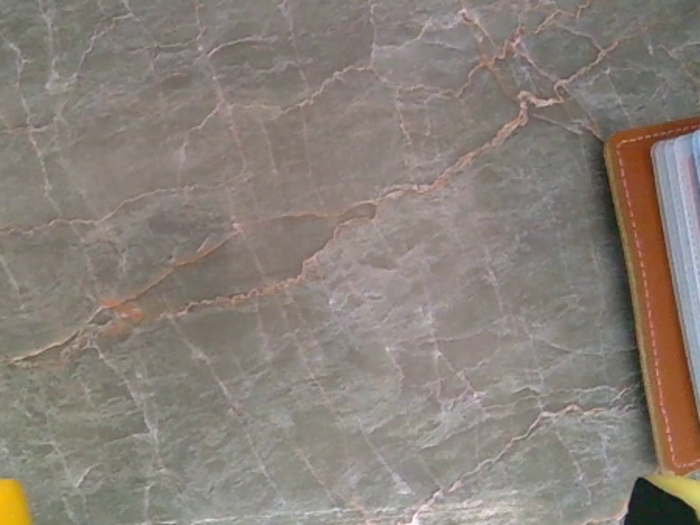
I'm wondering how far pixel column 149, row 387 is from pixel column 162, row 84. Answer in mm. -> 75
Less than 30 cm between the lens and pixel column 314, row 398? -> yes
